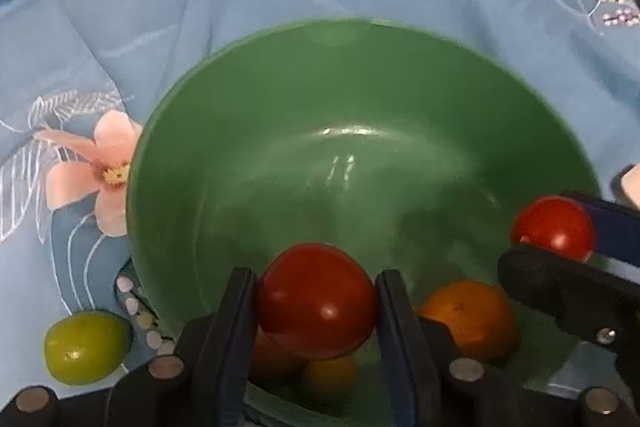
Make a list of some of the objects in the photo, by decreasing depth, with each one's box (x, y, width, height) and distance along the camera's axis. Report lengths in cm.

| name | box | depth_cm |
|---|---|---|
| orange fruit | [419, 279, 101, 84] | 17.8 |
| orange fruit | [300, 357, 57, 52] | 17.5 |
| orange fruit | [249, 328, 57, 53] | 17.3 |
| green fruit | [44, 311, 87, 75] | 16.9 |

